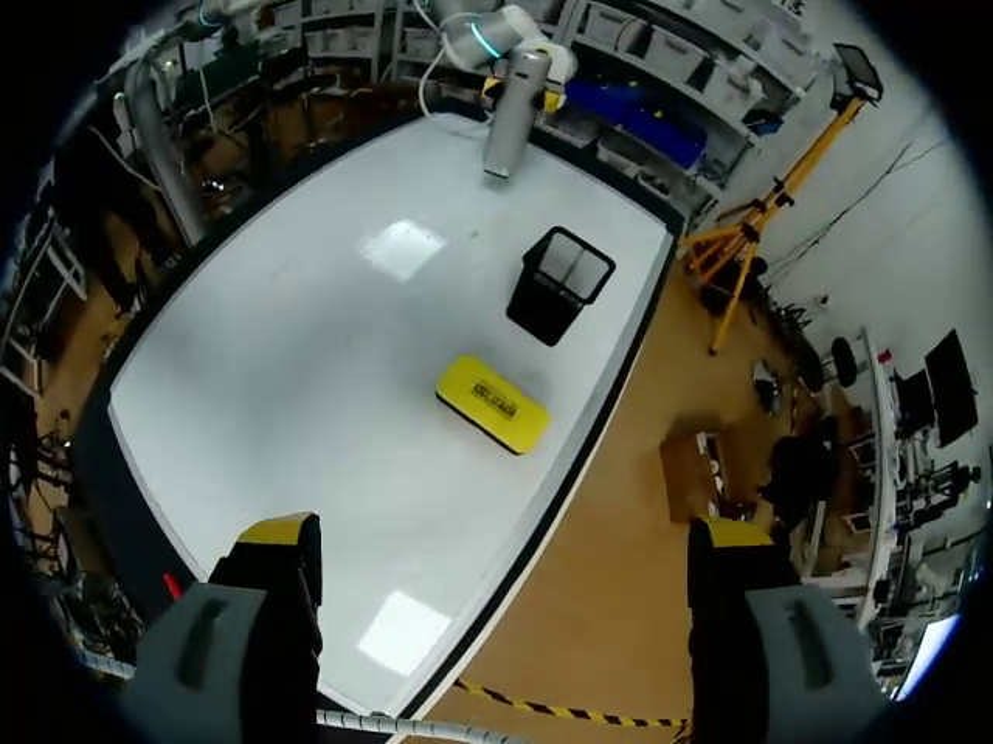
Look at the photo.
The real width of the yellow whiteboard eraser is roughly 52 millimetres.
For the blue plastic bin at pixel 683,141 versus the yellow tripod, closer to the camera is the blue plastic bin.
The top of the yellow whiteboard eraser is 28 millimetres above the table.
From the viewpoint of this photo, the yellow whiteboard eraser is 313 millimetres away.
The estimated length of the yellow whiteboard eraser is 110 millimetres.
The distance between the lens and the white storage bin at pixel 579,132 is 1595 millimetres.
